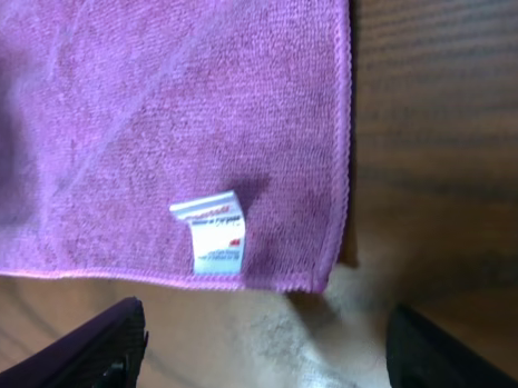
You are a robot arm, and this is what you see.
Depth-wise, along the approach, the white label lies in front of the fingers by 0.041 m.
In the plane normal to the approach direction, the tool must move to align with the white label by 0.020 m left and 0.006 m up.
